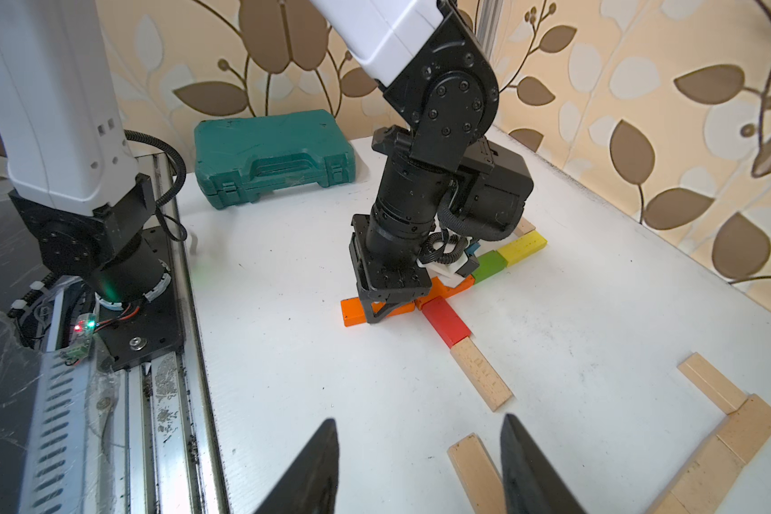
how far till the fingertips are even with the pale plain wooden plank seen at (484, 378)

184 mm.

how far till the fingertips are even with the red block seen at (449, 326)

239 mm.

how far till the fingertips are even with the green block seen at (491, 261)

341 mm.

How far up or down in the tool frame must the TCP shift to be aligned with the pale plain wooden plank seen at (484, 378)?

Down: 166 mm.

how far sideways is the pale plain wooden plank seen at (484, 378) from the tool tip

Right: 79 mm.

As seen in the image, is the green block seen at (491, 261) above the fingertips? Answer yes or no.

Yes.

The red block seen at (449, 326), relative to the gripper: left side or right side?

Right.

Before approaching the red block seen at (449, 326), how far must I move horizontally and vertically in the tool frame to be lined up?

Right: 44 mm, then down: 142 mm.

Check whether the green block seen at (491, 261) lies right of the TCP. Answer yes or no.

Yes.

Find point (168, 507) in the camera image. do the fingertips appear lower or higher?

Higher.

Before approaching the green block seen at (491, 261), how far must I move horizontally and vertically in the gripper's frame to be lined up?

Right: 115 mm, then down: 107 mm.

